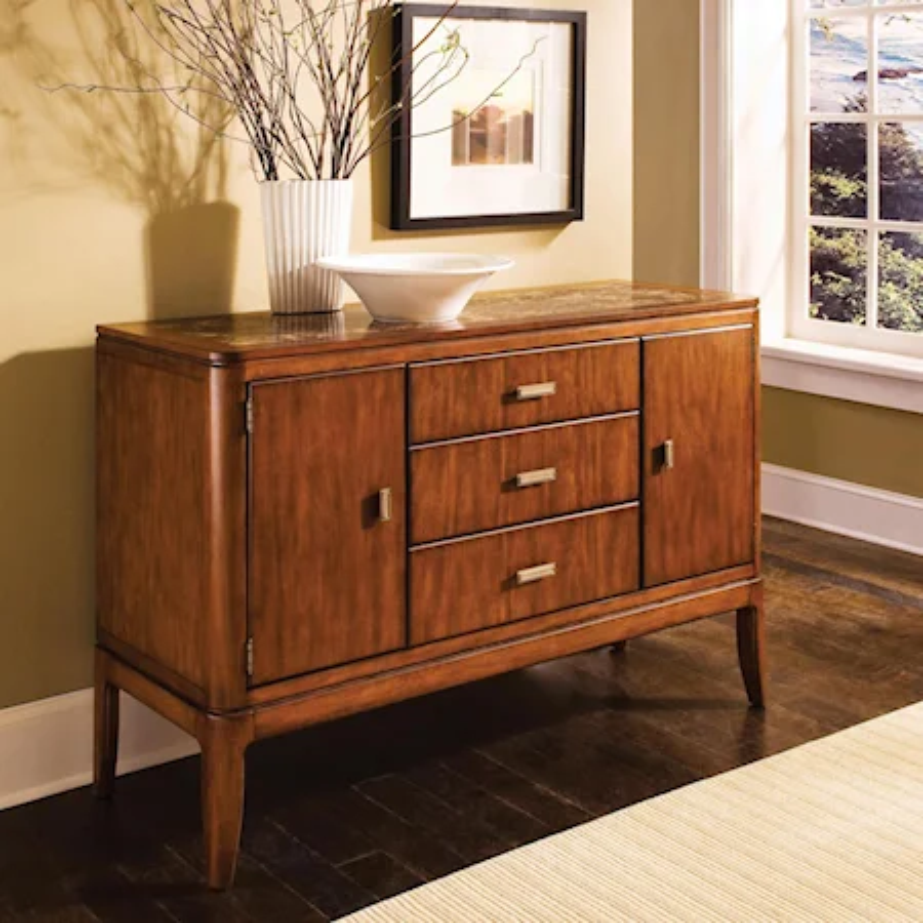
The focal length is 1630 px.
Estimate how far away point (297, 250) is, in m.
3.016
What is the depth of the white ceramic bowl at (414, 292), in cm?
288.7
